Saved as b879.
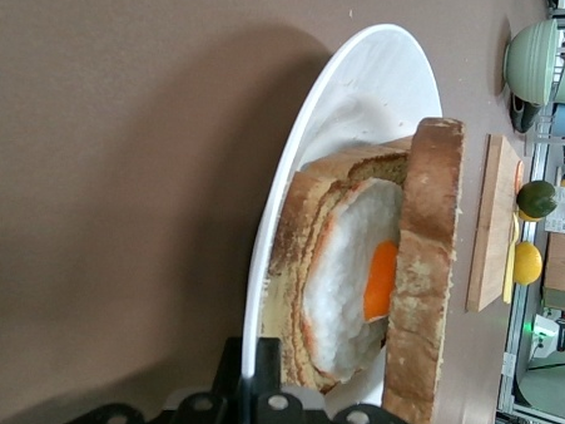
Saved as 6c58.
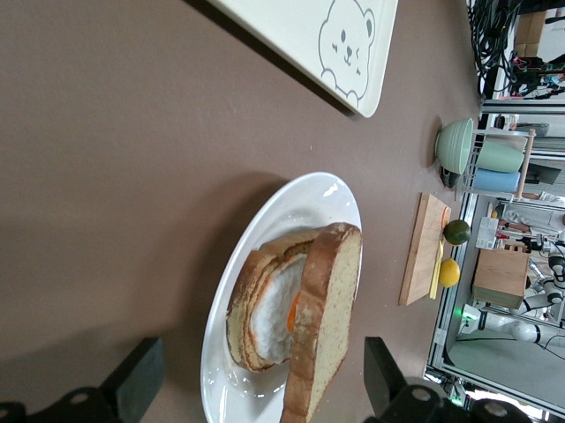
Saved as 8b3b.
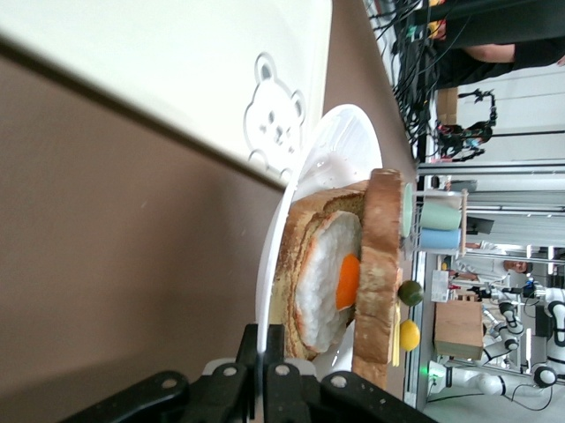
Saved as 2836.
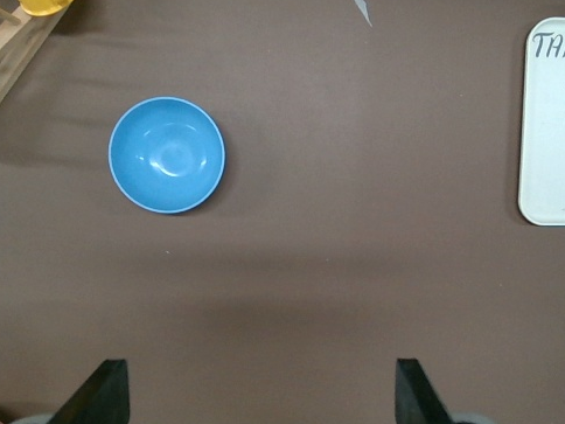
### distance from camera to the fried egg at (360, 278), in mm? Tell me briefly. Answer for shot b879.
Close to 182 millimeters.

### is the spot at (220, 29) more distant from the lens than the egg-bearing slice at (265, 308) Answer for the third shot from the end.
nope

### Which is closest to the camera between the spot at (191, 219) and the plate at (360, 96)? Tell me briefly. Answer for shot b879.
The spot at (191, 219) is closer to the camera.

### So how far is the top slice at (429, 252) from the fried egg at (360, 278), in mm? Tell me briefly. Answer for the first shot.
It's about 29 millimeters.

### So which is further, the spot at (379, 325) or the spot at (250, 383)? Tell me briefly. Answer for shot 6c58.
I'd go with the spot at (379, 325).

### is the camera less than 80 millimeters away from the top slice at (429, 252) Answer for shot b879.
nope

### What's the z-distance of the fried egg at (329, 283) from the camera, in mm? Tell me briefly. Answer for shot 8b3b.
It's about 187 millimeters away.

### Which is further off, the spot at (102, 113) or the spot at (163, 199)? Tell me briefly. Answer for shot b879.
The spot at (163, 199) is further.

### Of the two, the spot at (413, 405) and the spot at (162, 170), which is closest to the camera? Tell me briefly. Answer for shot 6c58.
The spot at (413, 405) sits closer.

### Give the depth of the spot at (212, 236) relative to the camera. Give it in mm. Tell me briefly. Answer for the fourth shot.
I'd estimate 588 millimeters.

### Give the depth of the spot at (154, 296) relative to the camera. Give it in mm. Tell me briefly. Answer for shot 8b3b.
About 203 millimeters.

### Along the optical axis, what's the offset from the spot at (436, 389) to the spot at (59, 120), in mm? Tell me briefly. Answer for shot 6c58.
Depth difference is 35 millimeters.

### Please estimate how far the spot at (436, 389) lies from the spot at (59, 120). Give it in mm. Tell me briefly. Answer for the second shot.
It comes to 174 millimeters.

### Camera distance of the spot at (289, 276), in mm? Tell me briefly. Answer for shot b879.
The spot at (289, 276) sits about 164 millimeters away.

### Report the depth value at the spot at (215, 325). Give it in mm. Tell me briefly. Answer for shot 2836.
Close to 600 millimeters.

